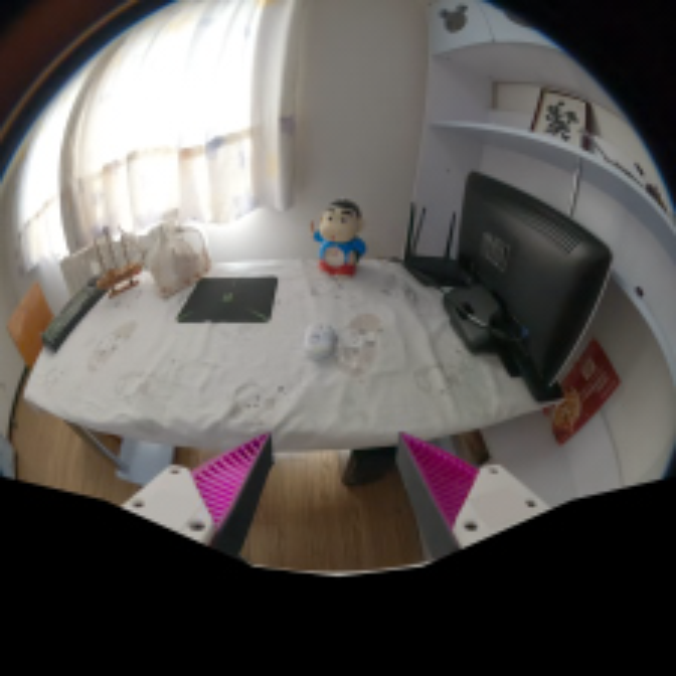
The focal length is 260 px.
Report the depth value at pixel [224, 324].

582 millimetres.

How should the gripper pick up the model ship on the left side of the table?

Hold it gently by its hull and avoid squeezing the thin masts.

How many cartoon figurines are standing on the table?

Just one

Depth comparison between pixel [366, 387] and the dark mousepad at [227, 297]: which is farther?

The dark mousepad at [227, 297].

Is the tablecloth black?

No, it's white

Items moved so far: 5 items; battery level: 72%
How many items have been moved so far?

5 items

Which has the lower depth value, the long tabletop at [182, 369] or the blue-and-red figurine at [342, 236]?

The long tabletop.

What's the range from the camera to the monitor at [532, 279]?

400 millimetres.

